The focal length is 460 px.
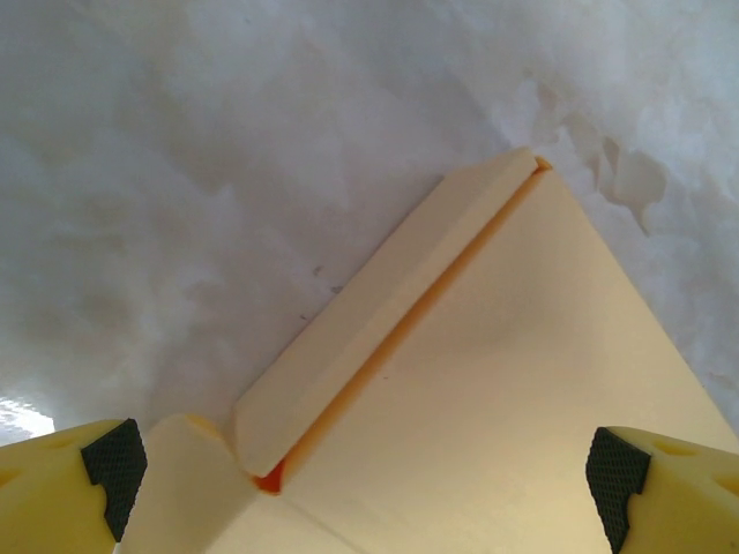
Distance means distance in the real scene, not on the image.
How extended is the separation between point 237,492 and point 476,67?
14.4 cm

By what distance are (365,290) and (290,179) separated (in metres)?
0.040

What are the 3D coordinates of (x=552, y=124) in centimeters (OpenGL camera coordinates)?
(6.9, 5.7, -16.4)

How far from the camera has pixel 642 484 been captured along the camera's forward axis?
0.254ft

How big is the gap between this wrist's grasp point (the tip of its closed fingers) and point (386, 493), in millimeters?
22

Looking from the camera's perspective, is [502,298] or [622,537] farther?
[502,298]

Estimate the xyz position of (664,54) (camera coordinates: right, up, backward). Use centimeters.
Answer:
(12.1, 9.0, -17.9)

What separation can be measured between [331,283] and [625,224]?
12.5 cm

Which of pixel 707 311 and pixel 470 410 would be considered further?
pixel 707 311

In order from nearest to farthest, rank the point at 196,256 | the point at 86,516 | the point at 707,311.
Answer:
the point at 86,516 < the point at 196,256 < the point at 707,311

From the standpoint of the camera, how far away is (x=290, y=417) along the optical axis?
9.9cm

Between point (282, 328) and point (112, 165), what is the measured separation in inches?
2.50

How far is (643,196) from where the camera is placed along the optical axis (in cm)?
18.4

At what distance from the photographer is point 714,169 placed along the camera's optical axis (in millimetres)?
197

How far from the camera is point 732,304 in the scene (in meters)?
0.211

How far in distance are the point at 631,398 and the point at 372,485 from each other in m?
0.084

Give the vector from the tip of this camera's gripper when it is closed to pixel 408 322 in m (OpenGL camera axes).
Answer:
(0.010, 0.025, -0.012)

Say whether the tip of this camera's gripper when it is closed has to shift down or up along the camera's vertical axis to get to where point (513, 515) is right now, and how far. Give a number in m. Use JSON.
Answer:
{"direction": "down", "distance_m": 0.030}

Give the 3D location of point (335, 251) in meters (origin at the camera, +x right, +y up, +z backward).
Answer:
(-0.008, 0.009, -0.140)

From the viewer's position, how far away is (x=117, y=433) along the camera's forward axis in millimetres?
85

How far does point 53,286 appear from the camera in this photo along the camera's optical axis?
115 mm

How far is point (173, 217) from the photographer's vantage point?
123 millimetres

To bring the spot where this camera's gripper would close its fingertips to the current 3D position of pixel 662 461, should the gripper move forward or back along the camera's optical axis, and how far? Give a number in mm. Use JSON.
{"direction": "back", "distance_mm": 20}

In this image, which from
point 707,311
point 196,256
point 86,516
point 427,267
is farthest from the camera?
point 707,311

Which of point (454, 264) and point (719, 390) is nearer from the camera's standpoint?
point (454, 264)

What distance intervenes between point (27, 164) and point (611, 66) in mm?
194

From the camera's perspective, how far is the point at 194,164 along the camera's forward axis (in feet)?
0.406
